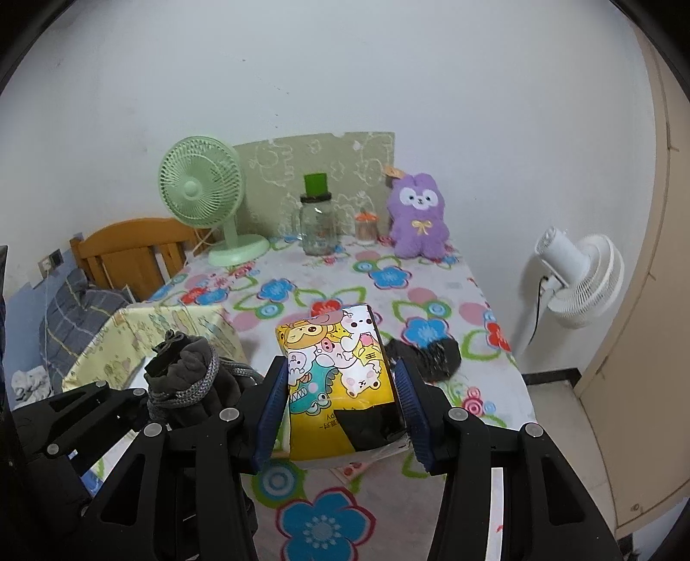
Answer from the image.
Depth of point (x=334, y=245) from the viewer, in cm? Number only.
62.3
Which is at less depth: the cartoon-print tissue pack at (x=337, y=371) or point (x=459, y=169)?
cartoon-print tissue pack at (x=337, y=371)
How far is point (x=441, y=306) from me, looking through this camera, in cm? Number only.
42.7
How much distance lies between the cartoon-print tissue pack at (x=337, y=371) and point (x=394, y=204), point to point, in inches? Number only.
21.8
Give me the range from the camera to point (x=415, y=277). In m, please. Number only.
0.510
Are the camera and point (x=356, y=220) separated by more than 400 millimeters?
Yes.
